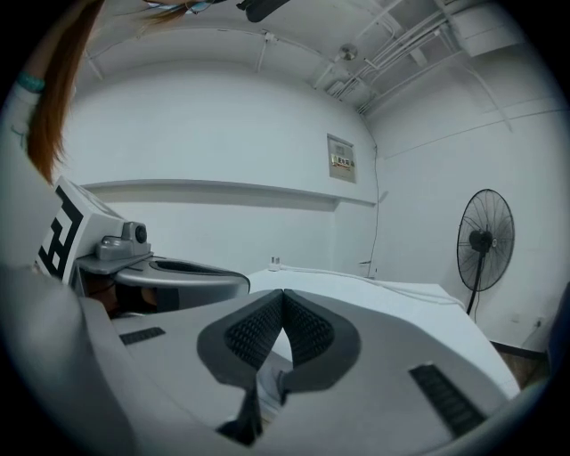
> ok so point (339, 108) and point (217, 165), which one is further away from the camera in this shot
point (339, 108)
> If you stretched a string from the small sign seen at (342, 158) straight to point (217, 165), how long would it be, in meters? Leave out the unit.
1.34
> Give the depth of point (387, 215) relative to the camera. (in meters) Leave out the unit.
1.46
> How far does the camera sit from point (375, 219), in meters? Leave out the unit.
1.59
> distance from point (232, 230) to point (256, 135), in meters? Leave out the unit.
0.86
